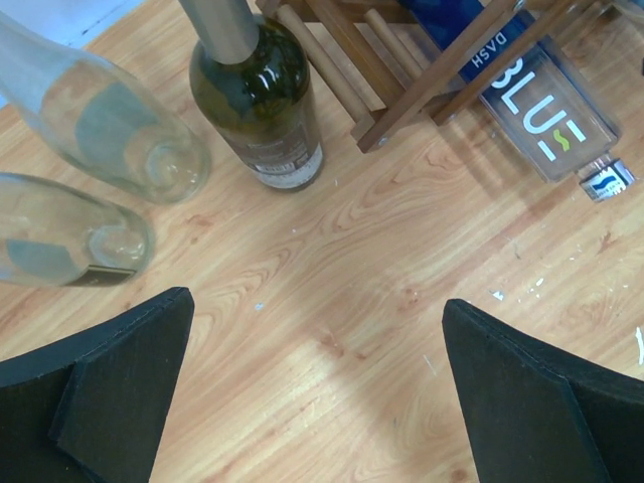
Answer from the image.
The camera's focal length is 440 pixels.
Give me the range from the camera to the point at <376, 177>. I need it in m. 0.439
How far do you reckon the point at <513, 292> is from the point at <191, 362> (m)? 0.323
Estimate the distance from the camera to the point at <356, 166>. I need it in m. 0.441
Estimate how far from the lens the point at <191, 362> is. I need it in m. 0.430
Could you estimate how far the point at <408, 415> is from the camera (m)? 0.412
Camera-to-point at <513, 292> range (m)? 0.418
